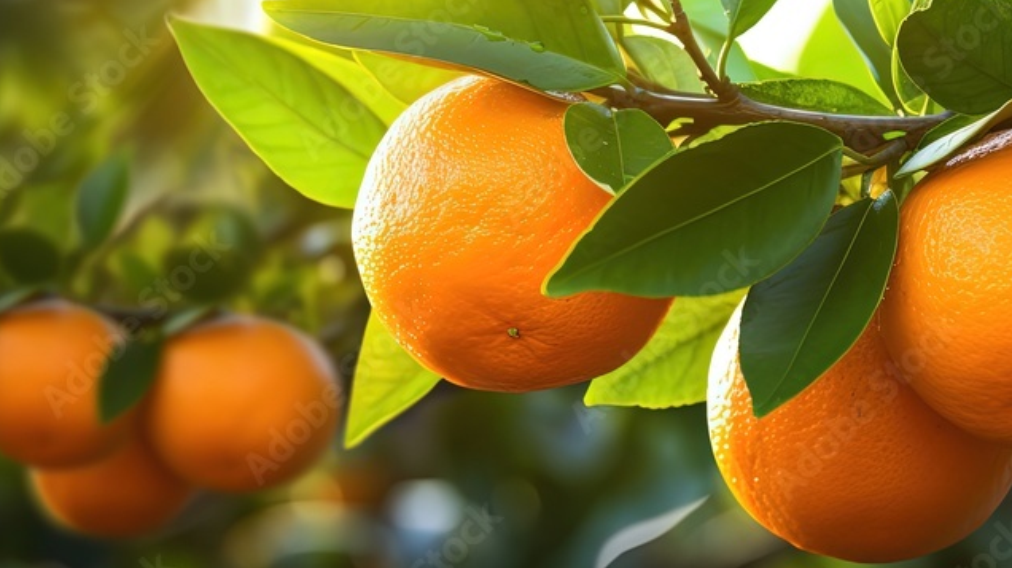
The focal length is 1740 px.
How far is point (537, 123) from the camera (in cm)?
37.9
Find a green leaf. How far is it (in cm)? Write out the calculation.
Location: (462, 15)
Edges: (268, 2), (611, 40)
Apparent span = √((611 - 268)² + (40 - 2)²) = 345 px
True span ≈ 7.4 cm
Depth = focal length · true span / apparent span = 1740 · 7.4 / 345 = 37.3 cm
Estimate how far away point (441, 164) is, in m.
0.373
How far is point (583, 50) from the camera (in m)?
0.377
